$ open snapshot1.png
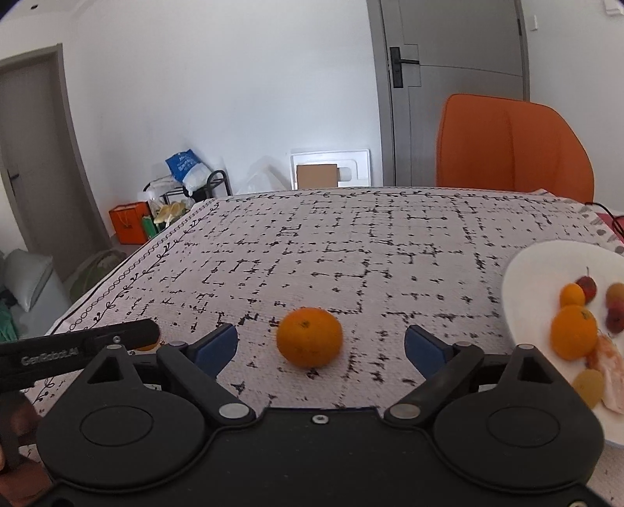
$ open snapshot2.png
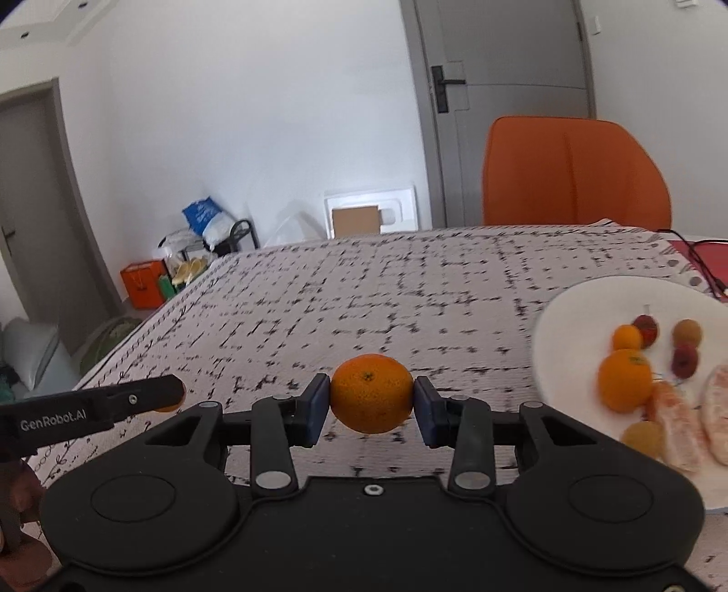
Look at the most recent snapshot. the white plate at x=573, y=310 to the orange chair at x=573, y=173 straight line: 22.6 inches
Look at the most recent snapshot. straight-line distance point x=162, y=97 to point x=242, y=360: 83.6 inches
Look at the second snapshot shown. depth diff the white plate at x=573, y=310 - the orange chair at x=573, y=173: -15.8 inches
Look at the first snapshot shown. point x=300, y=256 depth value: 11.7 inches
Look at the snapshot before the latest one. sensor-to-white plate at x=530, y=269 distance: 7.4 inches
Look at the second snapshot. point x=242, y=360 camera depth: 10.6 inches
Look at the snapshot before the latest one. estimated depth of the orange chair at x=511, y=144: 22.6 inches
